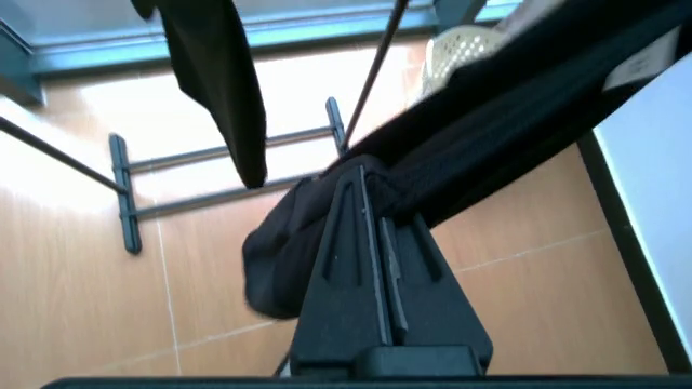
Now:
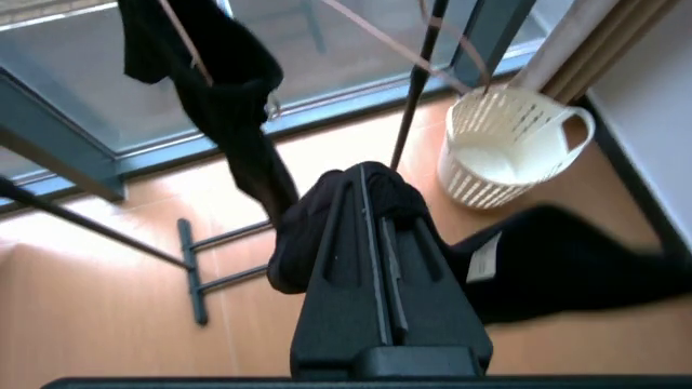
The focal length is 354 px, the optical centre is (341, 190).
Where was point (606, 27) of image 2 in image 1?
out of view
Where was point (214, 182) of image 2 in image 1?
[156, 96]
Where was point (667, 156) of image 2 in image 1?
[627, 124]
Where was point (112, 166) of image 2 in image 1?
[26, 62]
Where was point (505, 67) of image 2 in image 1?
[488, 14]
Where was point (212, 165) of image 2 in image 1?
[154, 78]
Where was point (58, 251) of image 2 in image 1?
out of view
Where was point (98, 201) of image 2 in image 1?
[8, 103]
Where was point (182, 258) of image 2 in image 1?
[113, 179]
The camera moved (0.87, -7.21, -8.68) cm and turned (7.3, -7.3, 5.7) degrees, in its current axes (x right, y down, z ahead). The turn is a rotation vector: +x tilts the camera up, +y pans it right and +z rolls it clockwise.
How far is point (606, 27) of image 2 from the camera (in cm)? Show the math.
Match in image 1: out of view, so can't triangulate
Estimated depth ≈ 103.4 cm
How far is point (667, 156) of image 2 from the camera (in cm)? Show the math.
Match in image 1: (627, 124)
Lens distortion: small
Without the rotation = (627, 124) rotated by (-7.3, 7.3, -5.7) degrees = (696, 132)
Parallax in x = 696 - 667 = 29 px
Pixels from centre = 696 - 341 = 355 px
Depth = (focal length * move right - pixels from centre * move ahead) / parallax = (354 * 0.87 - 355 * (-8.68)) / 29 = (307.98 - (-3081.4)) / 29 = 3389.38 / 29 = 116.9 cm
